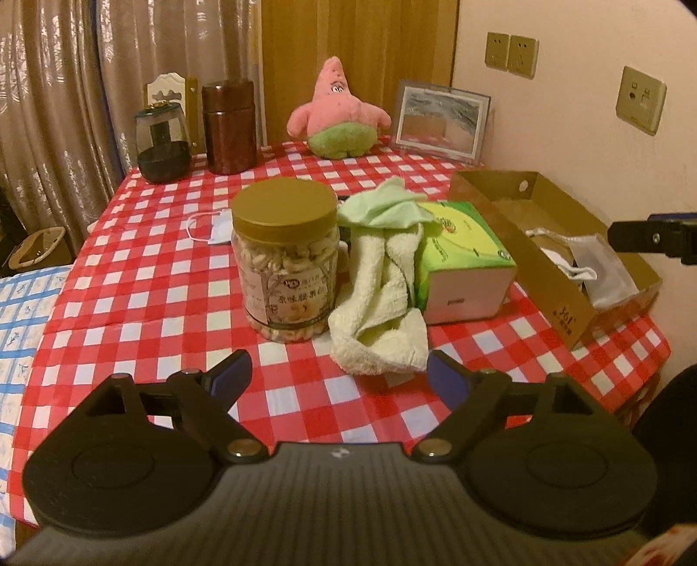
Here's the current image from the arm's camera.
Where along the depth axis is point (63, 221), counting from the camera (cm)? Maybe 137.4 cm.
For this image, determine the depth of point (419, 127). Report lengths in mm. About 681 mm from the camera.
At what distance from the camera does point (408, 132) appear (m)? Its depth is about 0.693 m.
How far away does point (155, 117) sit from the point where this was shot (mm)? Roughly 515 mm from the viewpoint.
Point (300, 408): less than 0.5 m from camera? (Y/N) Y
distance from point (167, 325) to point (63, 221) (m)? Roughly 1.819 m in a straight line.
